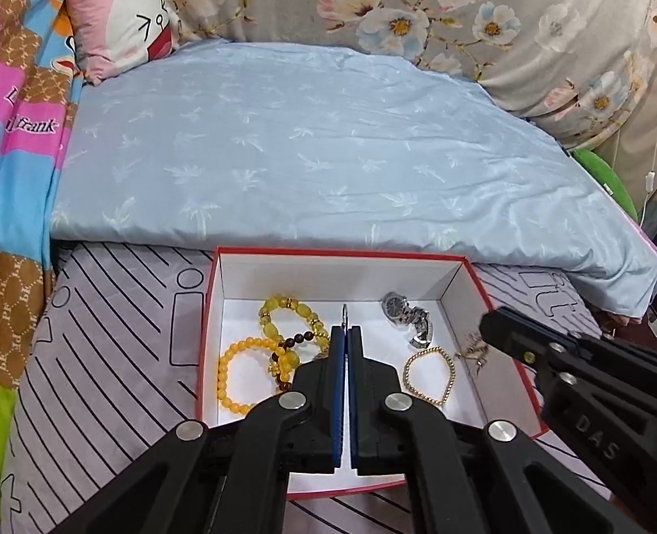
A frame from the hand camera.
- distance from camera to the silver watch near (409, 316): 31 cm
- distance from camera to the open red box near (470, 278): 29 cm
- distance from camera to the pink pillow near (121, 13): 47 cm
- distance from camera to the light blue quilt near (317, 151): 44 cm
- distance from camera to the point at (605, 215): 58 cm
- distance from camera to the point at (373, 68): 83 cm
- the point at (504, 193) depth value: 49 cm
